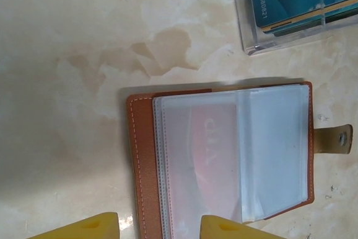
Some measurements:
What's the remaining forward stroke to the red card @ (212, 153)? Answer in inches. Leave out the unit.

2.7

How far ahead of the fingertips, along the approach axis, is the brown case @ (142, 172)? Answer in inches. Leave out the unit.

1.9

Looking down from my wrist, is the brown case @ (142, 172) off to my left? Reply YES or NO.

YES

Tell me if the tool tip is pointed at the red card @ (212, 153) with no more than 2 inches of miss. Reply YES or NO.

YES

